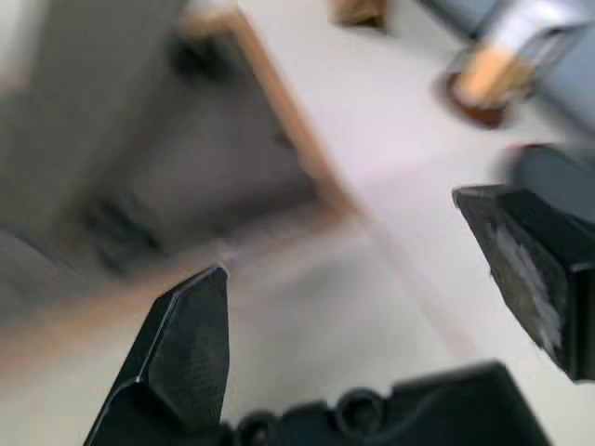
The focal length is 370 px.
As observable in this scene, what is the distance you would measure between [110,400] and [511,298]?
0.274 feet

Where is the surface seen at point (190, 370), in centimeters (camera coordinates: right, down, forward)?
(-2.2, 3.1, 7.7)

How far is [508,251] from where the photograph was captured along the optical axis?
0.078 metres

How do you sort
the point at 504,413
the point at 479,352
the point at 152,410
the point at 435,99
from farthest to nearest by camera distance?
1. the point at 435,99
2. the point at 479,352
3. the point at 152,410
4. the point at 504,413

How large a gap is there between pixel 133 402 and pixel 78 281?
14.1 centimetres

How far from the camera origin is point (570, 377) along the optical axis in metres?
0.066

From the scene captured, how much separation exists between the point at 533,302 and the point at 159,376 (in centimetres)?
7.4

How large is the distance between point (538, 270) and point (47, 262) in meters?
0.202

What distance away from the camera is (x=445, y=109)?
0.467 metres

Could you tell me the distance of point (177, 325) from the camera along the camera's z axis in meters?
0.078

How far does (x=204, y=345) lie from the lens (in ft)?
0.283

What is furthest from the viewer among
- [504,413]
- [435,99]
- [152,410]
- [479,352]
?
[435,99]

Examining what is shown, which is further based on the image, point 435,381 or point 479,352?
point 479,352

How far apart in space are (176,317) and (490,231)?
7.3 centimetres

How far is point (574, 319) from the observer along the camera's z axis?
0.201ft

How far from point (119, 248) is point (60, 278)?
3.0cm

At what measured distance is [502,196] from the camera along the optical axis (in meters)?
0.081

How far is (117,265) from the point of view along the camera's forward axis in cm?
18.7

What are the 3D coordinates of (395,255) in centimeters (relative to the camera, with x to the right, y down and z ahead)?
(9.1, 3.0, 32.6)

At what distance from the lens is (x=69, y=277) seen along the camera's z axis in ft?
0.593

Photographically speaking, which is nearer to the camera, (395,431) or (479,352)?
(395,431)

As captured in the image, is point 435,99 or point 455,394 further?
point 435,99

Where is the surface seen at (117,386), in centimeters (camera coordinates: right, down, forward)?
(-3.1, 2.9, 6.5)
